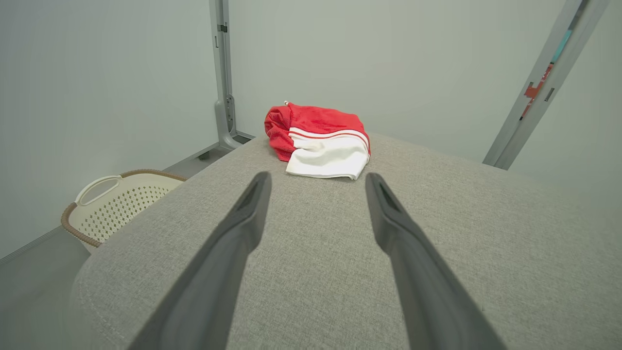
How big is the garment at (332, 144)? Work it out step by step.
Real span ≈ 16.9 cm
Opposite edges: (266, 133), (370, 151)
Span in the image = √((370 − 266)² + (151 − 133)²) = 106 px
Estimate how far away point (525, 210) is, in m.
0.32
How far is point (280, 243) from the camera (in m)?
0.25
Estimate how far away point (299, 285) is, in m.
0.21
